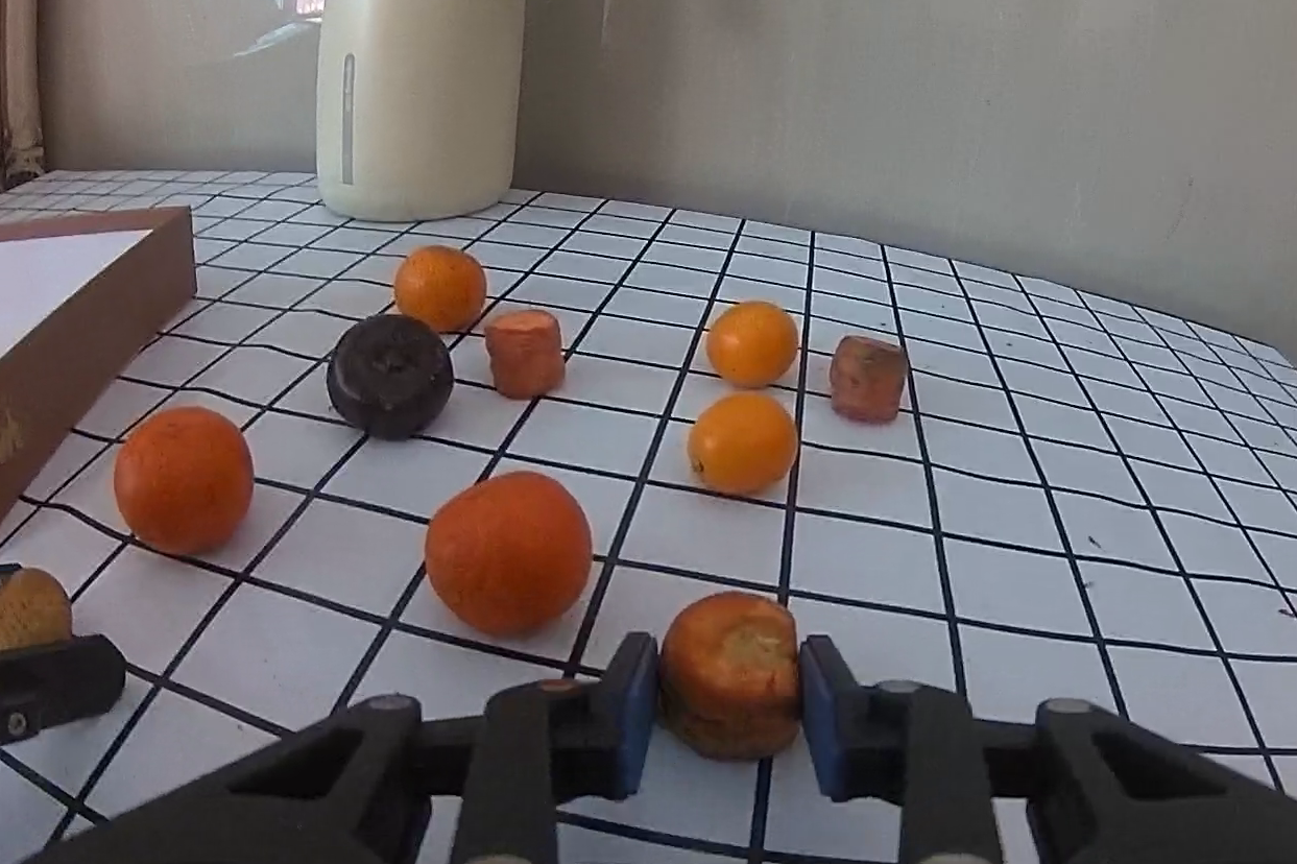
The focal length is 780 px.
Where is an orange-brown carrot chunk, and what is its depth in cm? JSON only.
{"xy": [730, 672], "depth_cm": 15.0}
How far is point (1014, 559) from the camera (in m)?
0.23
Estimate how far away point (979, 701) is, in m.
0.18
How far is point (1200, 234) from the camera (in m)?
0.49
